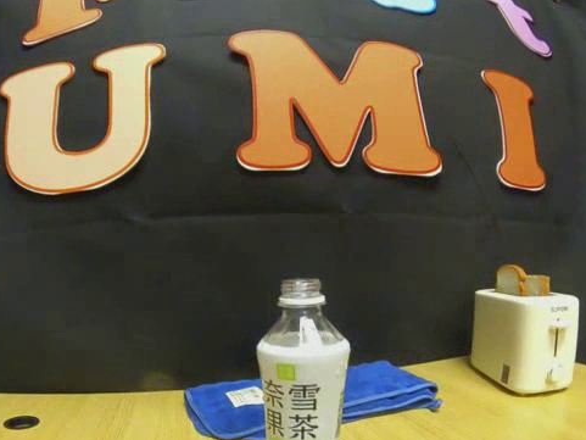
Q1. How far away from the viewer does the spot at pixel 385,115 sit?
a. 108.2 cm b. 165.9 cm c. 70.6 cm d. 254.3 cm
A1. c

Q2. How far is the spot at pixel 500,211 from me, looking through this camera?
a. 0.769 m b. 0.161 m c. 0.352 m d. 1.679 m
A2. a

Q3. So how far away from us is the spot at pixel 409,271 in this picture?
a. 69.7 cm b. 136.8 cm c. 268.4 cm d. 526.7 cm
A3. a

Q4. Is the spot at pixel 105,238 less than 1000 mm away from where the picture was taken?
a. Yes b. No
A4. a

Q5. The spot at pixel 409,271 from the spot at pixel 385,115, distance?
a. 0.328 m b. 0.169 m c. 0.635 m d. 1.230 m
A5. a

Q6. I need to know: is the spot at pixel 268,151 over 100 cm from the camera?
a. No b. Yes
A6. a

